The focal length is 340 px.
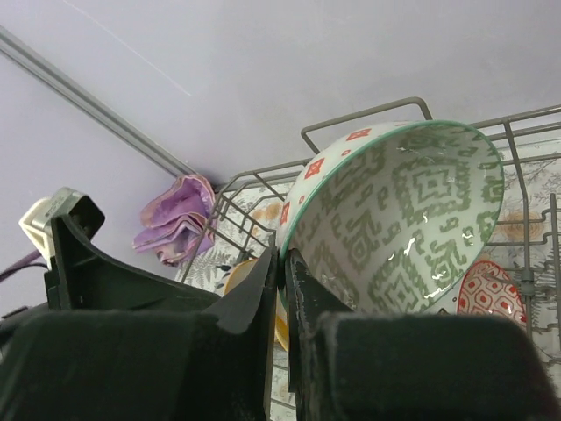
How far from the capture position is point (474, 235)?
7.28 inches

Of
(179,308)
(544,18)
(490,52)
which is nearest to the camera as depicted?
(179,308)

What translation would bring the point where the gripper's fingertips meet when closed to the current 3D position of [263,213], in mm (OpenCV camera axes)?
(-40, -20, 539)

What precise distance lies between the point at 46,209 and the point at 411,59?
0.406m

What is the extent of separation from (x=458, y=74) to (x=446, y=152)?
0.997ft

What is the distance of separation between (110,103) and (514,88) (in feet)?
2.244

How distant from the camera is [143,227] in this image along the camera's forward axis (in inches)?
30.10

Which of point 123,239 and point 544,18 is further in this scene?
point 123,239

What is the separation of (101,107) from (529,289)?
76.4 cm

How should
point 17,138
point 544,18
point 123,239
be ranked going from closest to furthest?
point 544,18 → point 17,138 → point 123,239

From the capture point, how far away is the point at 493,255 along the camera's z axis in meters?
0.391

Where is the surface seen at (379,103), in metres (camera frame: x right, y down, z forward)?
(0.135, -0.156, 0.480)

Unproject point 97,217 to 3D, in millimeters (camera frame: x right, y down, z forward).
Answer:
(-161, 3, 294)

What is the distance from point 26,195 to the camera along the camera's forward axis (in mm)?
604

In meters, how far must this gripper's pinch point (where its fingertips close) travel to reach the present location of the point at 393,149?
0.077

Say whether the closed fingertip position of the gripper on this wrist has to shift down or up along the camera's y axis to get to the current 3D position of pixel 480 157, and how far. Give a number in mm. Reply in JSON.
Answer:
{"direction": "up", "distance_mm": 46}

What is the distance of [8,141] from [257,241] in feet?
1.529

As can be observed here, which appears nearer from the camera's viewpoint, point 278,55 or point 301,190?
point 301,190

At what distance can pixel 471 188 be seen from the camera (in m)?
0.179

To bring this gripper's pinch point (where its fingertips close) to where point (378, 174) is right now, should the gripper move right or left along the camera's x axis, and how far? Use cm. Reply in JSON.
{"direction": "right", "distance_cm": 5.0}

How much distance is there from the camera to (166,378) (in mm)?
32

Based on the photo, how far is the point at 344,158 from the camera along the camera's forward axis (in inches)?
5.18

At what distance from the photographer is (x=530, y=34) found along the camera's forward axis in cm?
34.5

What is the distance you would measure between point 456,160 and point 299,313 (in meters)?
0.129

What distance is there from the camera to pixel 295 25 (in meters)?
0.413

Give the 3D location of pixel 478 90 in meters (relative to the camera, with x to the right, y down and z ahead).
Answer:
(0.239, -0.152, 0.417)

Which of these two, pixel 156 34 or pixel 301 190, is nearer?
pixel 301 190
